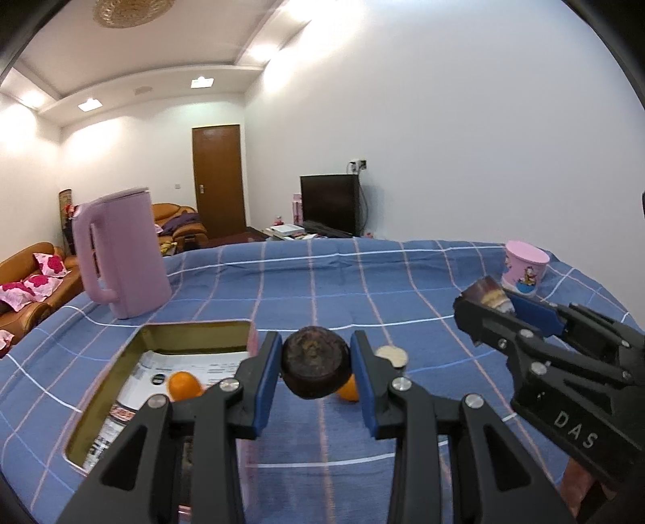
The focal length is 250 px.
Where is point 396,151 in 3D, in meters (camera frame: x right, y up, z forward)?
(0.510, 0.787, 1.362)

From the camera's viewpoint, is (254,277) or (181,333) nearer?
(181,333)

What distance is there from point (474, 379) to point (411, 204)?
1.365 meters

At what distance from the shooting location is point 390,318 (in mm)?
328

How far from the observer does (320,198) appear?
1945mm

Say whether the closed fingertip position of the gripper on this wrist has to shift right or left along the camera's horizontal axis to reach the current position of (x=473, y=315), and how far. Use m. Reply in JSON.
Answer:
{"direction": "right", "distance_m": 0.086}

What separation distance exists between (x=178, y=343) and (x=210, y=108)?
181.85 inches

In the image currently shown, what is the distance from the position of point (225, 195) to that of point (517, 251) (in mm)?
4402

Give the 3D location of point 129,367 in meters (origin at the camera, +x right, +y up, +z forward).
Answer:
(-0.204, -0.100, 0.200)

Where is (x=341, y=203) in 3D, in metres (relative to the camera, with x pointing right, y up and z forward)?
(0.191, 0.525, 1.744)

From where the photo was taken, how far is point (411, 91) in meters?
1.090

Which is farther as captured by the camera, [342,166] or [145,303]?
[342,166]

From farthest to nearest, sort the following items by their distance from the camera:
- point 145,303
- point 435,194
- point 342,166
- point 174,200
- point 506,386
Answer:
point 174,200
point 342,166
point 435,194
point 145,303
point 506,386

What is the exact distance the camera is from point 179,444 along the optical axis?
6.0 cm

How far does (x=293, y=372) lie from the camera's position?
111mm

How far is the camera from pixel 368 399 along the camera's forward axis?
2.96 inches

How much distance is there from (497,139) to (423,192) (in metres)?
0.567

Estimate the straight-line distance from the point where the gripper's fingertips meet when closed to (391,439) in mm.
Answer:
116

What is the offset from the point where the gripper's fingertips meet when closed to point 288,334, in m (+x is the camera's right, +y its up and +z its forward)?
(-0.033, -0.039, 0.170)

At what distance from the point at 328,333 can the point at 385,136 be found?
164.5 centimetres

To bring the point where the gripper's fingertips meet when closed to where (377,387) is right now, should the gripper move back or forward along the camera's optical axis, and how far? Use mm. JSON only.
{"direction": "back", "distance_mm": 53}

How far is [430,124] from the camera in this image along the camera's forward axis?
42.38 inches

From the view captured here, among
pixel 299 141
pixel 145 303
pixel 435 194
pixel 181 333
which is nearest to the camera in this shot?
pixel 181 333

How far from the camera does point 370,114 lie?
56.20 inches

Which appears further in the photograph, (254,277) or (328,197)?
(328,197)

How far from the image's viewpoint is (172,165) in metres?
3.328

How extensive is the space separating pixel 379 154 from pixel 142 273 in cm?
157.9
